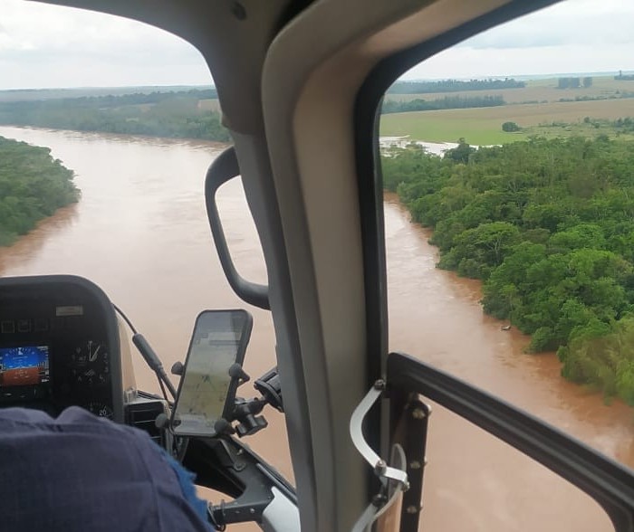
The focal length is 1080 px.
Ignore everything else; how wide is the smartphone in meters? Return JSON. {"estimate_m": 0.07}
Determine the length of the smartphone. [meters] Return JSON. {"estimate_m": 0.18}
